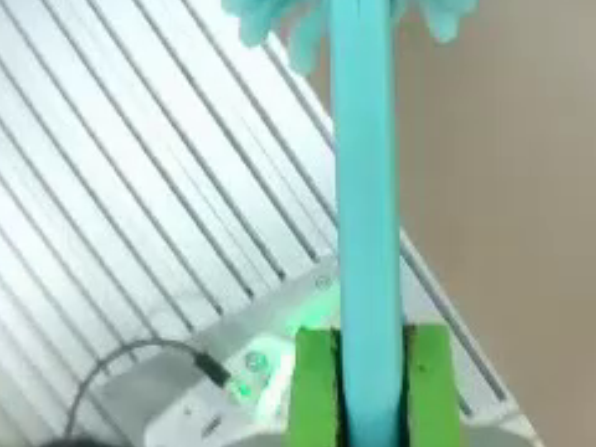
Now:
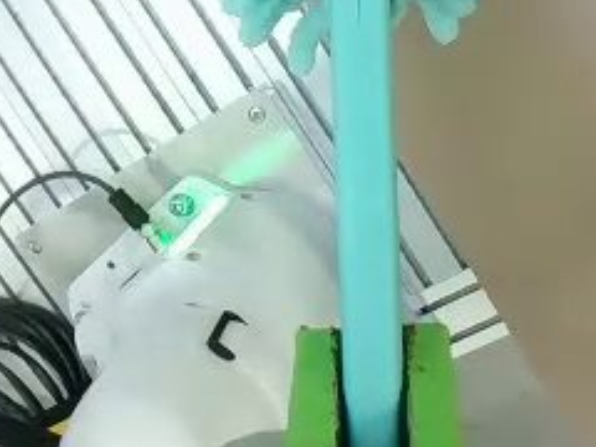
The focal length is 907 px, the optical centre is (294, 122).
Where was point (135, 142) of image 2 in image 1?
[208, 304]
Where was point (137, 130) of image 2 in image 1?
[209, 293]
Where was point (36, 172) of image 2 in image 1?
[119, 339]
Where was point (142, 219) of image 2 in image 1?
[224, 378]
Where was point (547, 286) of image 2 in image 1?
[592, 433]
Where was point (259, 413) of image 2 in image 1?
out of view
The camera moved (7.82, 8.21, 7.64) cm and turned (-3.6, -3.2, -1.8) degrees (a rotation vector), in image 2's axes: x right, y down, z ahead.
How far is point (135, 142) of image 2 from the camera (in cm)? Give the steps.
In image 1: (208, 304)
Lens distortion: small
With the camera's turn undone = (208, 304) rotated by (3.6, 3.2, 1.8) degrees = (255, 243)
Disparity in x = 255 - 135 = 120 px
Pixels from centre = 255 - 294 = -39 px
Depth = (focal length * move right - pixels from centre * move ahead) / disparity = (907 * 7.82 - (-39) * 7.64) / 120 = (7092.74 - (-297.96)) / 120 = 7390.7 / 120 = 61.6 cm
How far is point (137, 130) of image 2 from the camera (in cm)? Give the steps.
In image 1: (209, 293)
Lens distortion: small
With the camera's turn undone = (209, 293) rotated by (3.6, 3.2, 1.8) degrees = (256, 232)
Disparity in x = 256 - 137 = 119 px
Pixels from centre = 256 - 294 = -38 px
Depth = (focal length * move right - pixels from centre * move ahead) / disparity = (907 * 7.82 - (-38) * 7.64) / 119 = (7092.74 - (-290.32)) / 119 = 7383.06 / 119 = 62.0 cm
